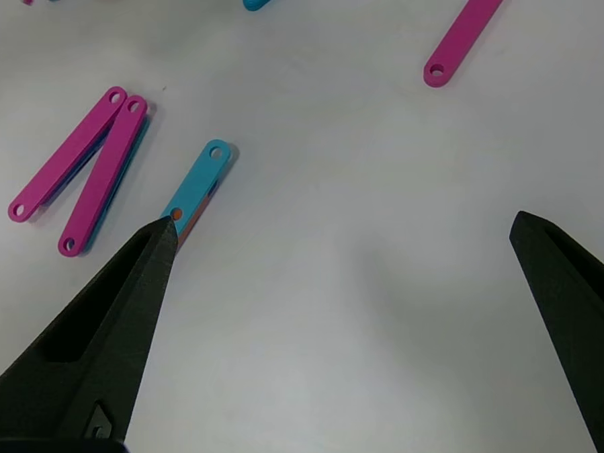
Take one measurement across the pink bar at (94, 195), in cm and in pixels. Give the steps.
True size ≈ 12.9 cm
Edge pixels: (66, 256), (140, 97)
Size in the image = √((140 − 66)² + (256 − 97)²) = 175 px
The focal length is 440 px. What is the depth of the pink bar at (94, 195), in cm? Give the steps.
Depth = focal length × true size / size in the image = 440 × 12.9 / 175 = 32.4 cm
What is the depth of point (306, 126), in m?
0.304
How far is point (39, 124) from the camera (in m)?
0.357
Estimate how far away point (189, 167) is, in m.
0.316
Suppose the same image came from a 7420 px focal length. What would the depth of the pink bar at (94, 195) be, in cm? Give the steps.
Depth = focal length × true size / size in the image = 7420 × 12.9 / 175 = 547.0 cm
